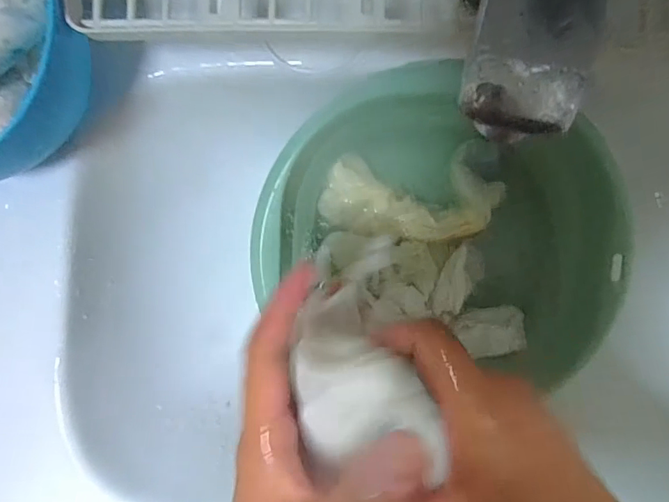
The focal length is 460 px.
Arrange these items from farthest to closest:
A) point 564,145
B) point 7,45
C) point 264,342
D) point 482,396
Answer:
point 564,145 > point 7,45 > point 264,342 > point 482,396

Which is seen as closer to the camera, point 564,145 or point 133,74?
point 133,74

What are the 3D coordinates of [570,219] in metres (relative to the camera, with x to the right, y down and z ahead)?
(0.171, -0.023, 0.336)

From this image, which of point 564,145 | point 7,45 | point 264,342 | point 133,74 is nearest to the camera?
point 264,342

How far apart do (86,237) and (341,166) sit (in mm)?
185

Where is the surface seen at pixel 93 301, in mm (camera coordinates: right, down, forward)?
(-163, 35, 315)

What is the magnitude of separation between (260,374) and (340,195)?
0.18 m

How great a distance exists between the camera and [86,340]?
0.31 meters

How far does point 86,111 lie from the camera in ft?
0.93

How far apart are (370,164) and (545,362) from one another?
0.681 ft

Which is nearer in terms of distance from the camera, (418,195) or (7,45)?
(7,45)

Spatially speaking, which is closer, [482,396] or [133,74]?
[482,396]

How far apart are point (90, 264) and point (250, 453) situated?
187 millimetres

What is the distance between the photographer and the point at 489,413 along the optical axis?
179 mm

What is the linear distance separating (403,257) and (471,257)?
0.188ft

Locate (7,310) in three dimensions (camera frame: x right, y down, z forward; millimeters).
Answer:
(-233, 43, 331)

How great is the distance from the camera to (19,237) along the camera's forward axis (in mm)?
330

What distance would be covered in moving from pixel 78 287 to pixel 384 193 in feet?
0.74

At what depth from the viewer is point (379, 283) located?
0.35 m

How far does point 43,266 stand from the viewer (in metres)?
0.35

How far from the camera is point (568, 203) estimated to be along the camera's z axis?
1.100 ft

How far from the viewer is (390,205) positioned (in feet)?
1.18

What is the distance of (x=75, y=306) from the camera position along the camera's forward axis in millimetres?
304
